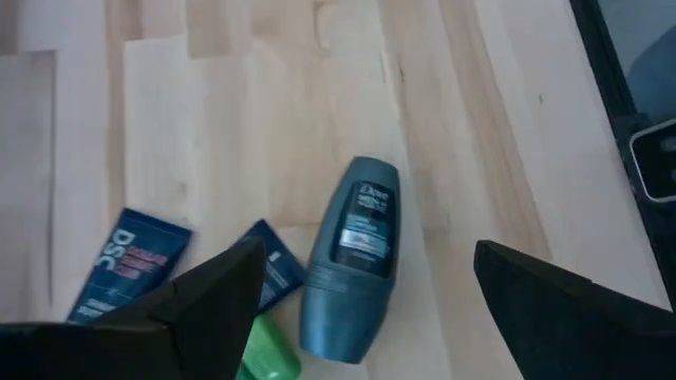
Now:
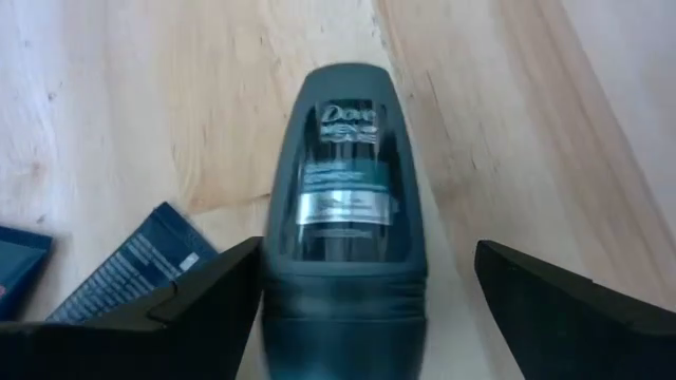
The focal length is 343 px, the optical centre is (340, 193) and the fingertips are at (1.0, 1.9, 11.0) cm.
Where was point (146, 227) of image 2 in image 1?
[251, 233]
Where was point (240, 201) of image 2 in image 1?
[306, 223]
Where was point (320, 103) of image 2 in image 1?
[360, 181]
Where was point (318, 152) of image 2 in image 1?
[356, 209]
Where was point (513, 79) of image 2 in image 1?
[478, 171]
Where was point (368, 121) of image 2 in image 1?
[383, 200]
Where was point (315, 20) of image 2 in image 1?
[363, 118]
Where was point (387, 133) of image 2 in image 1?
[391, 208]
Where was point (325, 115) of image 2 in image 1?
[362, 189]
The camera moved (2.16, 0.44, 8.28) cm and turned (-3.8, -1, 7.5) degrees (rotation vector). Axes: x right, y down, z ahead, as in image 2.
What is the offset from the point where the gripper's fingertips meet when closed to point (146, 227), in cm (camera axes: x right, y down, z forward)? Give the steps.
Match in image 1: (251, 233)
Lens distortion: small
Corrected for the turn = (251, 233) rotated by (3.8, 1, -7.5) degrees = (262, 221)
Disparity in x = 262 − 146 = 116 px
Pixels from centre = 262 − 340 = -78 px
Depth = (focal length × move right − pixels from centre × move ahead) ÷ disparity = (343 × 2.16 − (-78) × 8.28) ÷ 116 = (740.88 − (-645.84)) ÷ 116 = 1386.72 ÷ 116 = 12.0 cm
Right of the camera = (x − centre x) × depth ÷ focal length = (146 − 340) × 12.0 ÷ 343 = -6.8 cm
Down from the camera = (y − centre y) × depth ÷ focal length = (227 − 193) × 12.0 ÷ 343 = 1.2 cm
Offset = (right, down, depth) − fingertips = (-6.8, 1.2, 12.0) − (1.0, 1.9, 11.0) = (-7.8, -0.7, 1.0) cm
Is that point where the fingertips would close? no
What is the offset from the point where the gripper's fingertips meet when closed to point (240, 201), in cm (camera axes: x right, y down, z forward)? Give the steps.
Match in image 1: (306, 223)
Lens distortion: small
Corrected for the turn = (306, 223) rotated by (3.8, 1, -7.5) degrees = (315, 204)
Disparity in x = 315 − 240 = 75 px
Pixels from centre = 315 − 340 = -25 px
Depth = (focal length × move right − pixels from centre × move ahead) ÷ disparity = (343 × 2.16 − (-25) × 8.28) ÷ 75 = (740.88 − (-207)) ÷ 75 = 947.88 ÷ 75 = 12.6 cm
Right of the camera = (x − centre x) × depth ÷ focal length = (240 − 340) × 12.6 ÷ 343 = -3.7 cm
Down from the camera = (y − centre y) × depth ÷ focal length = (201 − 193) × 12.6 ÷ 343 = 0.3 cm
Offset = (right, down, depth) − fingertips = (-3.7, 0.3, 12.6) − (1.0, 1.9, 11.0) = (-4.7, -1.6, 1.6) cm
Is that point where the fingertips would close? no
